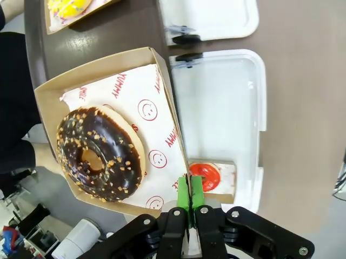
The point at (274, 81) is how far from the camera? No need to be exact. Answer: 0.4m
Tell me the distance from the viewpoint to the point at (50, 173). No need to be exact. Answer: 2.6m
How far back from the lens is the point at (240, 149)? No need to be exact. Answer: 0.5m
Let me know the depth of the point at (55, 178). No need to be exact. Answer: 2.5m
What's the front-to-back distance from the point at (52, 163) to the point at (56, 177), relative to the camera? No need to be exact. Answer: 2.0m
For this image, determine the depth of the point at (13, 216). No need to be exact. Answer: 3.7m
